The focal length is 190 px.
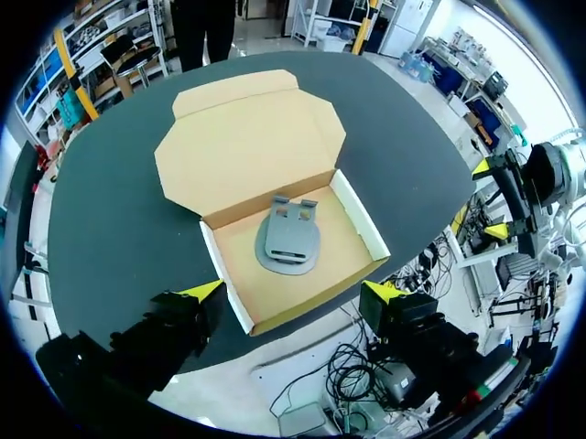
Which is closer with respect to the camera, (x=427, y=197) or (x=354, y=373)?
(x=427, y=197)

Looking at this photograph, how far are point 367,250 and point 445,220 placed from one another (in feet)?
0.70

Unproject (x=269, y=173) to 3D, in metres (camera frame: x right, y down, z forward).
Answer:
(-0.031, -0.052, 0.239)

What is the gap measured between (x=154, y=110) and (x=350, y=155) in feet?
1.50

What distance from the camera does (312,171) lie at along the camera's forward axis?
0.25 metres

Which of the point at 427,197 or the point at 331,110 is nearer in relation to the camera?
the point at 331,110

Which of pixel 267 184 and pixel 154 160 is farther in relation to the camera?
pixel 154 160

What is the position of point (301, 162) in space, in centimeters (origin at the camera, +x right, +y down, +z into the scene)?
(0.9, -6.9, 25.0)

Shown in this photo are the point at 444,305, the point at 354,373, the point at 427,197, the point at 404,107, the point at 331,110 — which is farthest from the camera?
the point at 444,305

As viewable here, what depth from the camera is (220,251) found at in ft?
0.77

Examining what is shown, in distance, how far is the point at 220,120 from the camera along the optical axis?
228 millimetres

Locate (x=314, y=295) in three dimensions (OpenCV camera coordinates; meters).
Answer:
(0.025, 0.104, 0.230)

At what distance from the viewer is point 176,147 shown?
0.20 meters

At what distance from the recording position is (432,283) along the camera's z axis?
1.03 meters

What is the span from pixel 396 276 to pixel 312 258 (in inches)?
39.93

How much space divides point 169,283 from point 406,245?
358mm

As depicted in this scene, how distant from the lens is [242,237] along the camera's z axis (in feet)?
0.80

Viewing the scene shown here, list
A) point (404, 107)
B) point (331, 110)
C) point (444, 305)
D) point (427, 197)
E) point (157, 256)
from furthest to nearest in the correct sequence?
point (444, 305) → point (404, 107) → point (427, 197) → point (331, 110) → point (157, 256)

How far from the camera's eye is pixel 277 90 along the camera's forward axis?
9.85 inches

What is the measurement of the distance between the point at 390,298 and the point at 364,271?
17.1 cm

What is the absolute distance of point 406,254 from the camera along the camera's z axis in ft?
0.89

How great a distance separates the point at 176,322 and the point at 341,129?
287 millimetres

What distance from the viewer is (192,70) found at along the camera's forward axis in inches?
15.49
